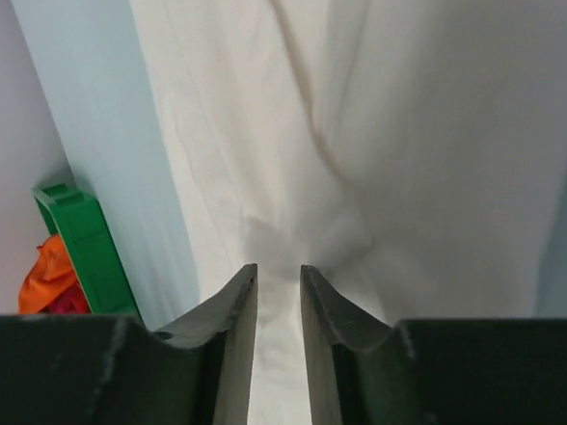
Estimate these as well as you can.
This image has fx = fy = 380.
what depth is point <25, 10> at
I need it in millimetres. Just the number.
478
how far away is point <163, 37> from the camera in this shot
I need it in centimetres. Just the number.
20.8
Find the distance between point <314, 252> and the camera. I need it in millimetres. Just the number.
166
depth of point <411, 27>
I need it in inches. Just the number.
3.9
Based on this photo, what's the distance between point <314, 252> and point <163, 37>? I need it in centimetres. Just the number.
14.7
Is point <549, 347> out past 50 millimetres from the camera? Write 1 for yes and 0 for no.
0
